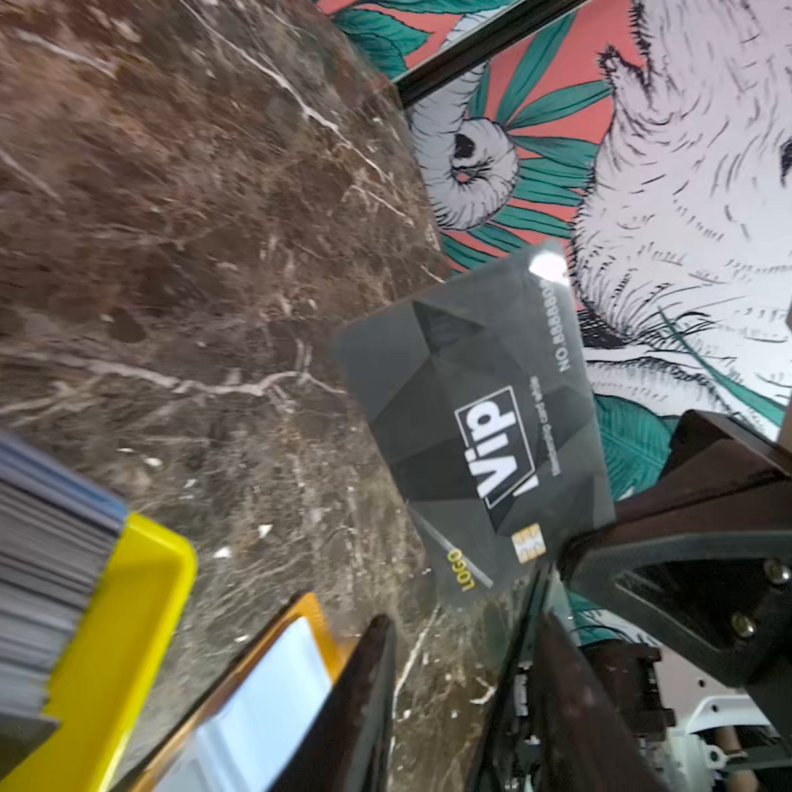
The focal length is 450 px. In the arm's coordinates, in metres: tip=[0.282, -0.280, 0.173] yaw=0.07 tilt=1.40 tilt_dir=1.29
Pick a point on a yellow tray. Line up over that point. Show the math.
Yellow tray: pixel (105, 672)
Spot straight below the gripper: (67, 697)
Error right in the image ≈ 0.005 m
Error up in the image ≈ 0.007 m
Image right, in the arm's axes = (cos(yaw), sin(yaw)) = (cos(0.07), sin(0.07)) = (0.998, 0.070)
Image up, in the arm's axes = (-sin(yaw), cos(yaw)) = (-0.070, 0.998)
Move = error right * image right + error up * image up = 0.005 * (0.998, 0.070) + 0.007 * (-0.070, 0.998) = (0.005, 0.007) m
Target = tip + move = (0.282, -0.280) + (0.005, 0.007) = (0.287, -0.273) m
Distance to move = sqrt(0.005^2 + 0.007^2) = 0.009 m
Lined up already (within 0.02 m)? 0.009 < 0.02, so yes
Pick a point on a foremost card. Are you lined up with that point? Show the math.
Foremost card: pixel (466, 377)
Spot straight below the gripper: (67, 697)
Error right in the image ≈ -0.022 m, after correcting for the viewing angle (in raw pixels, the point is right of the landing spot)
Error up in the image ≈ 0.046 m
Image right, in the arm's axes = (cos(yaw), sin(yaw)) = (cos(0.07), sin(0.07)) = (0.998, 0.070)
Image up, in the arm's axes = (-sin(yaw), cos(yaw)) = (-0.070, 0.998)
Move = error right * image right + error up * image up = -0.022 * (0.998, 0.070) + 0.046 * (-0.070, 0.998) = (-0.025, 0.044) m
Target = tip + move = (0.282, -0.280) + (-0.025, 0.044) = (0.257, -0.236) m
Distance to move = sqrt((-0.025)^2 + 0.044^2) = 0.051 m
Lined up (within 0.02 m)? 0.051 >= 0.02, so no
